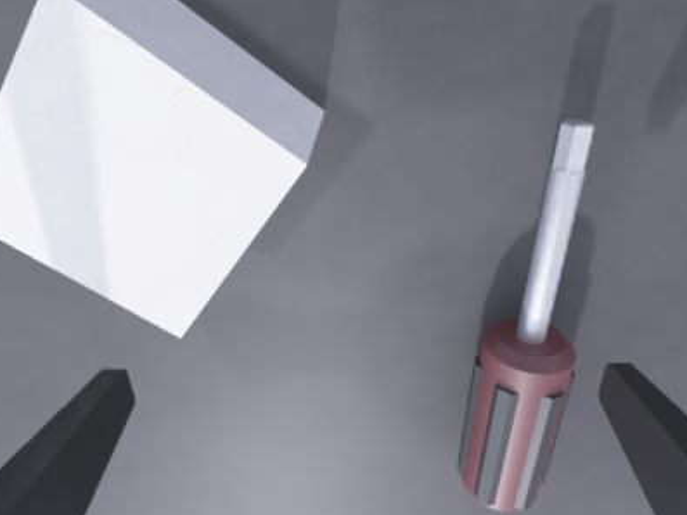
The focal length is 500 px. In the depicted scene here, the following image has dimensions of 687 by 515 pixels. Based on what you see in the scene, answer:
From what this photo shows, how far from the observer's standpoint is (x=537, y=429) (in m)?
0.128

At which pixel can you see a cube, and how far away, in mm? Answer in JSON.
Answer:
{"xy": [135, 147], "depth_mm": 79}

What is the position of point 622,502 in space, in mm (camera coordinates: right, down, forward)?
(100, 88, 176)

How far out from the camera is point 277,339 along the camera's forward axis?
0.148 m

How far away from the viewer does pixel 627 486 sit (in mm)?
173

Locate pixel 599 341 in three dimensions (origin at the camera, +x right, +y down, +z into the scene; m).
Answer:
(0.075, 0.025, 0.144)

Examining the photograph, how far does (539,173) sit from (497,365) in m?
0.049

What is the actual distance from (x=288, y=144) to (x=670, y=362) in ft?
0.445

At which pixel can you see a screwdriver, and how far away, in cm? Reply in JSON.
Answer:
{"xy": [526, 356], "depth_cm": 12.2}

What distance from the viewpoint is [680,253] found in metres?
0.130

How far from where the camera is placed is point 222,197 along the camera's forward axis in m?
0.082

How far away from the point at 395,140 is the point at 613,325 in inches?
3.31

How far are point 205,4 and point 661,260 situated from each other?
12.9cm

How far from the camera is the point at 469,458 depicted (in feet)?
0.479

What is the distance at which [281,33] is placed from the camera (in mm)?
109

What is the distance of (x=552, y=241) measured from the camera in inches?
4.43
